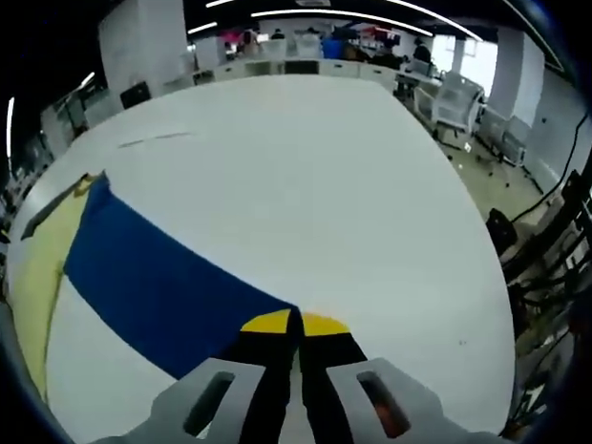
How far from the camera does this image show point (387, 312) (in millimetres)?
120

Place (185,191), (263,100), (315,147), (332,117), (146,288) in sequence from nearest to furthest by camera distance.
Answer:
1. (146,288)
2. (185,191)
3. (315,147)
4. (332,117)
5. (263,100)

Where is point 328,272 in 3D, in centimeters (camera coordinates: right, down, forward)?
(2.4, 3.7, 14.3)

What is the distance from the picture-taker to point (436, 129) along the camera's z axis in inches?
62.27

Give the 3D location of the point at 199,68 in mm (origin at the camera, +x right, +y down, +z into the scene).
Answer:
(-1158, -1847, 1698)

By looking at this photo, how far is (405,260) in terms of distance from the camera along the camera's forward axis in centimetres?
14.6

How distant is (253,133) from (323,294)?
0.266 metres

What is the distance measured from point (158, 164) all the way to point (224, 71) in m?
2.220

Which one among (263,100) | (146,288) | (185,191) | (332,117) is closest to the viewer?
(146,288)

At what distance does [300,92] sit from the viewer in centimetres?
47.5

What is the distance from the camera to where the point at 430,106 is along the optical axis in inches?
48.48

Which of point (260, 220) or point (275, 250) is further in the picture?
point (260, 220)

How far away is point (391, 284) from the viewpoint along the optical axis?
0.134 meters

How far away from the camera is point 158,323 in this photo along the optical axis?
11.2 centimetres

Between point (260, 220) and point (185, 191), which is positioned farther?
point (185, 191)

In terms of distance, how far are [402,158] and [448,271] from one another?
0.174 meters

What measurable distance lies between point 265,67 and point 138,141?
268.8 centimetres

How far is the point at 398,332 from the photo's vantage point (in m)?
0.109

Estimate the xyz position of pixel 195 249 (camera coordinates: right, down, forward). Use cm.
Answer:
(-8.6, 2.3, 15.6)

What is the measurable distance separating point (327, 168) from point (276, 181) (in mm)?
62

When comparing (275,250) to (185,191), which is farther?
(185,191)

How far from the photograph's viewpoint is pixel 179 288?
13.3cm

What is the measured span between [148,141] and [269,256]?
40.9cm
